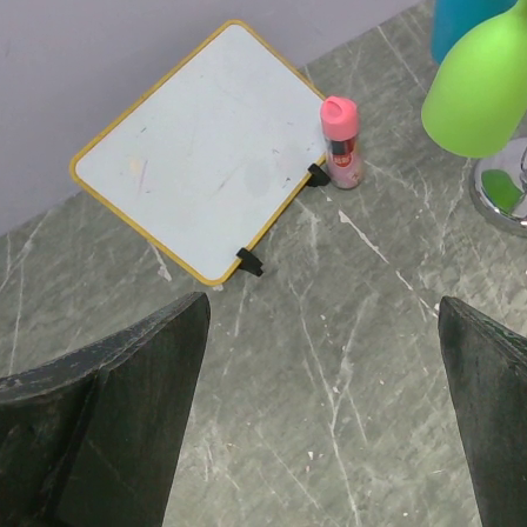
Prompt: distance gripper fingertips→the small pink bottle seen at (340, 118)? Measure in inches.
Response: 15.3

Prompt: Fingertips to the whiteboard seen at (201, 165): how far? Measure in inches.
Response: 17.5

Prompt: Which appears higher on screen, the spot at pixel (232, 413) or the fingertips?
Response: the fingertips

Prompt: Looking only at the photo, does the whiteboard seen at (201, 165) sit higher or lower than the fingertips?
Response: higher

